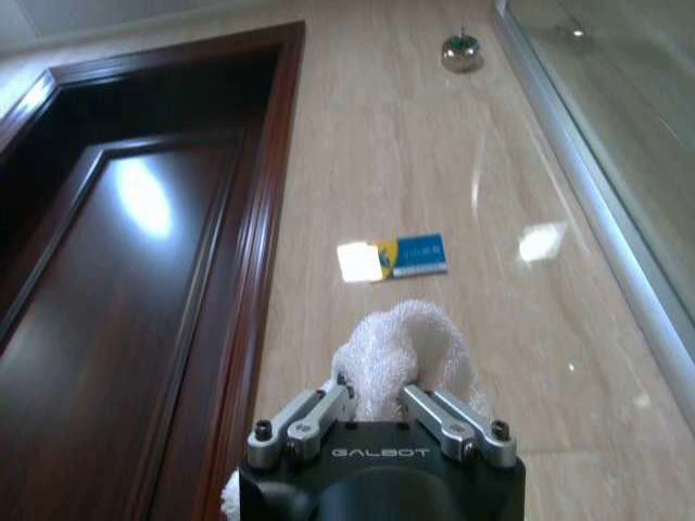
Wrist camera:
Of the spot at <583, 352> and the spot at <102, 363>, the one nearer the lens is the spot at <583, 352>.
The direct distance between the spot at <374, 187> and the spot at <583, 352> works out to 38.9 cm.
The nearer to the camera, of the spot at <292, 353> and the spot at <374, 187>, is the spot at <292, 353>.
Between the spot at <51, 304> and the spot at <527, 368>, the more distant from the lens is the spot at <51, 304>.
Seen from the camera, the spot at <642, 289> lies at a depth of 48.1 cm.
